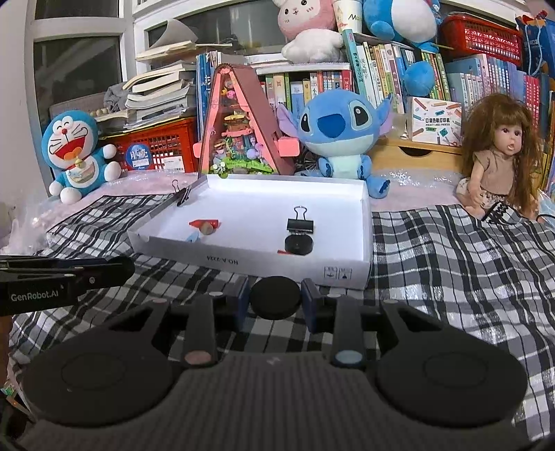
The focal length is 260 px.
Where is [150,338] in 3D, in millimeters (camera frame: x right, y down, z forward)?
(-34, 32, 61)

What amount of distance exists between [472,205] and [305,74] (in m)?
0.429

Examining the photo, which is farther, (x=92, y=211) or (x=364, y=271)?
(x=92, y=211)

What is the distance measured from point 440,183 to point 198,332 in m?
0.532

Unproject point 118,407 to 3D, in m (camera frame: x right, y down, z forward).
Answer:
(-0.031, 0.037, 0.034)

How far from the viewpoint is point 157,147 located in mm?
600

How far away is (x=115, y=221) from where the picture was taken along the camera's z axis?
402 millimetres

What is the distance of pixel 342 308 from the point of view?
85mm

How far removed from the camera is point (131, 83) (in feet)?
1.663

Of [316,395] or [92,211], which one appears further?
[92,211]

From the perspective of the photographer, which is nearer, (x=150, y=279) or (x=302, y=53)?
(x=150, y=279)

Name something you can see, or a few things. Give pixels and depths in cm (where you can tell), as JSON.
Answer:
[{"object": "white box", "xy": [250, 260], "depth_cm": 25.8}, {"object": "Doraemon plush", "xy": [75, 153], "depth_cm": 49.8}, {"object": "doll", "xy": [500, 163]}, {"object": "blue plush", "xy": [342, 135], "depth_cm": 39.3}, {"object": "black binder clip", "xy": [300, 224], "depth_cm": 32.6}]

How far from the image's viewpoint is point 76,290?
121 mm

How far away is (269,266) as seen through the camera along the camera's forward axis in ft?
0.835

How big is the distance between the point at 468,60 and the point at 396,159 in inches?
12.39

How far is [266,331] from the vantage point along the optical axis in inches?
8.05

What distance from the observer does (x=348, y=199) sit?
41.0cm

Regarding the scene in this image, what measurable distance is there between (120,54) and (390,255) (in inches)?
40.23
